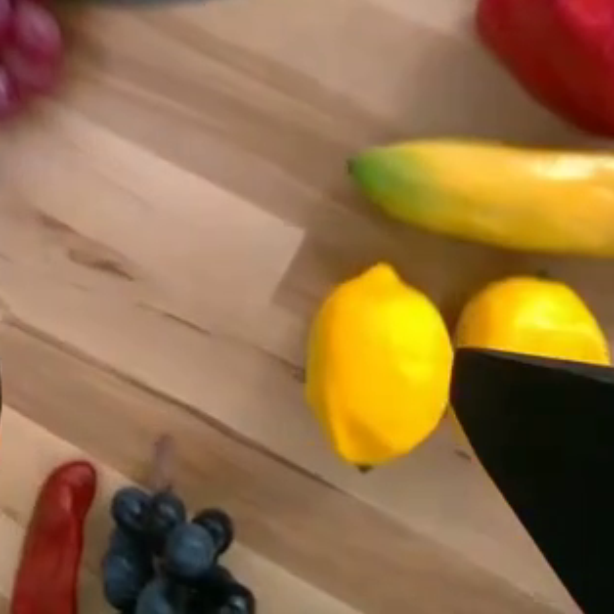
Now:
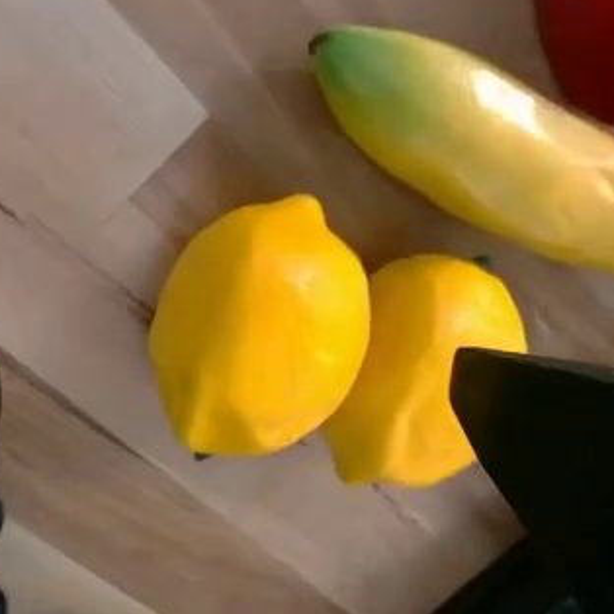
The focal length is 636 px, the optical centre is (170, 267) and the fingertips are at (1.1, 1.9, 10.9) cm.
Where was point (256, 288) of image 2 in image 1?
[349, 332]
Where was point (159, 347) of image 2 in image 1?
[308, 392]
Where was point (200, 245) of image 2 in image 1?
[317, 317]
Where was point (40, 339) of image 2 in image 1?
[238, 408]
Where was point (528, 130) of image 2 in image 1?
[514, 174]
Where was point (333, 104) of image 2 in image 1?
[377, 202]
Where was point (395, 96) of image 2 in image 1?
[408, 185]
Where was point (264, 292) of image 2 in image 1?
[355, 334]
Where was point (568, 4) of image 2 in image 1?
[534, 76]
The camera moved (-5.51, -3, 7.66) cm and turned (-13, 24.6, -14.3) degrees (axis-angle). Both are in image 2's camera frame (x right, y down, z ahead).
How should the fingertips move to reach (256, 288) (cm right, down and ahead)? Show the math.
Match in image 1: (349, 332)
Lens distortion: small
With the camera's turn undone = (349, 332) rotated by (13, -24.6, 14.3) degrees = (69, 194)
Parallax in x = 69 - 256 = -187 px
Pixels from centre = 69 - 170 = -101 px
Depth = (focal length * move right - pixels from centre * move ahead) / parallax = (636 * (-5.51) - (-101) * 7.66) / (-187) = (-3504.36 - (-773.66)) / (-187) = -2730.7 / (-187) = 14.6 cm
Right of the camera = (x - centre x) * depth / focal length = (256 - 170) * 14.6 / 636 = 2.0 cm
Down from the camera = (y - centre y) * depth / focal length = (288 - 267) * 14.6 / 636 = 0.5 cm
Offset = (right, down, depth) - fingertips = (2.0, 0.5, 14.6) - (1.1, 1.9, 10.9) = (0.9, -1.4, 3.7) cm
Would closing now pinch that exact spot? no
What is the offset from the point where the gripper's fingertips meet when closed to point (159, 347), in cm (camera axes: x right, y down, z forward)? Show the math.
Match in image 1: (308, 392)
Lens distortion: small
With the camera's turn undone = (308, 392) rotated by (13, -24.6, 14.3) degrees = (15, 241)
Parallax in x = 15 - 159 = -144 px
Pixels from centre = 15 - 170 = -155 px
Depth = (focal length * move right - pixels from centre * move ahead) / parallax = (636 * (-5.51) - (-155) * 7.66) / (-144) = (-3504.36 - (-1187.3)) / (-144) = -2317.06 / (-144) = 16.1 cm
Right of the camera = (x - centre x) * depth / focal length = (159 - 170) * 16.1 / 636 = -0.3 cm
Down from the camera = (y - centre y) * depth / focal length = (347 - 267) * 16.1 / 636 = 2.0 cm
Offset = (right, down, depth) - fingertips = (-0.3, 2.0, 16.1) - (1.1, 1.9, 10.9) = (-1.4, 0.1, 5.2) cm
Would closing now pinch that exact spot? no
